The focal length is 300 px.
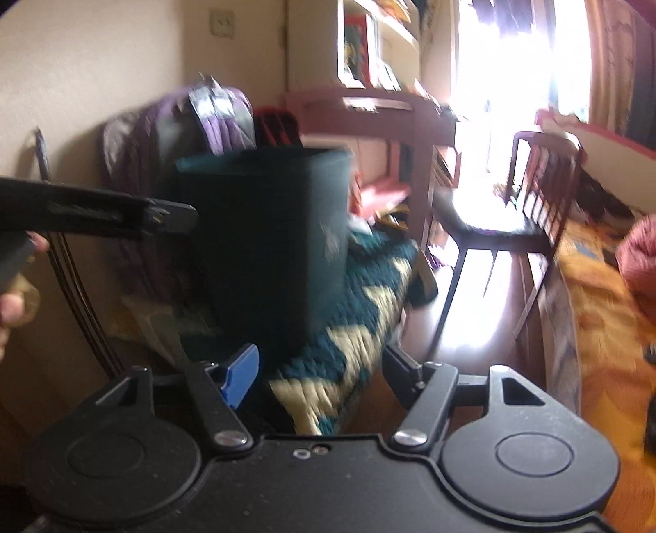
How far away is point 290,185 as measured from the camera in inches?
12.83

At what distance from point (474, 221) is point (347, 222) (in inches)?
22.52

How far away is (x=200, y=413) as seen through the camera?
0.214 ft

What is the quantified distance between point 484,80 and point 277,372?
6.578 feet

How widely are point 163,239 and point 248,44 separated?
64.7cm

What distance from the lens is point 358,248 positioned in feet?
2.512

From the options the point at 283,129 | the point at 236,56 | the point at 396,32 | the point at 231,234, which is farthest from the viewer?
the point at 396,32

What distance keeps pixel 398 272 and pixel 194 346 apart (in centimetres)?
45.8

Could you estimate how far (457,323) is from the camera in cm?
109.0

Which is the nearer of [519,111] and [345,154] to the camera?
[345,154]

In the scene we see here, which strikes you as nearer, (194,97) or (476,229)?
(194,97)

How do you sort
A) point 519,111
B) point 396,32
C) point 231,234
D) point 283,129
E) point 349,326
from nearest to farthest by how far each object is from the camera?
1. point 231,234
2. point 349,326
3. point 283,129
4. point 396,32
5. point 519,111

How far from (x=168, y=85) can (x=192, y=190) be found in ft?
1.337

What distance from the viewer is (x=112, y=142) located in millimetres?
450

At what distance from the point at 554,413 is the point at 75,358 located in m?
0.753

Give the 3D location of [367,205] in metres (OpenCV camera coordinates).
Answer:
(0.238, -0.372, 1.473)

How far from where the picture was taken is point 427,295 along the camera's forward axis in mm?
918

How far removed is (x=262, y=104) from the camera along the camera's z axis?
0.815 metres

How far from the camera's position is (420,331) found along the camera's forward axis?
106.4cm

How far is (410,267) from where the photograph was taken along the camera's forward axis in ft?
2.415

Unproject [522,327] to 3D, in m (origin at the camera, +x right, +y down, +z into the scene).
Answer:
(0.762, 0.177, 0.958)

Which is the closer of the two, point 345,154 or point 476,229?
point 345,154

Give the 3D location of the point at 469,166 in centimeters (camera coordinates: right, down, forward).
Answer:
(96.1, -73.4, 169.8)
